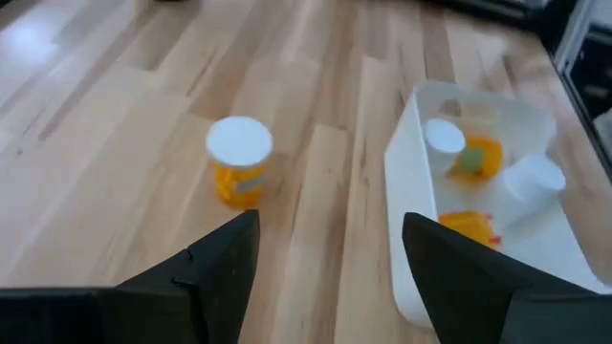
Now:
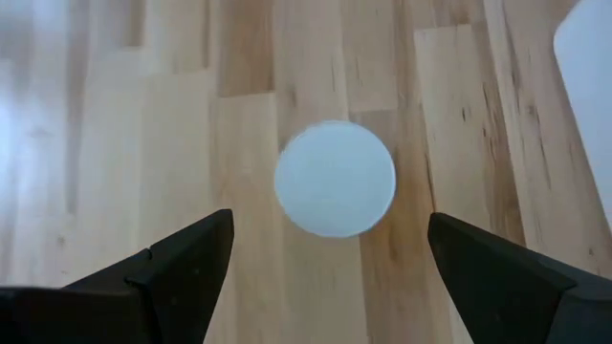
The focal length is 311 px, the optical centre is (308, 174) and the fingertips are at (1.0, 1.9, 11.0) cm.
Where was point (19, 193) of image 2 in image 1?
[14, 106]
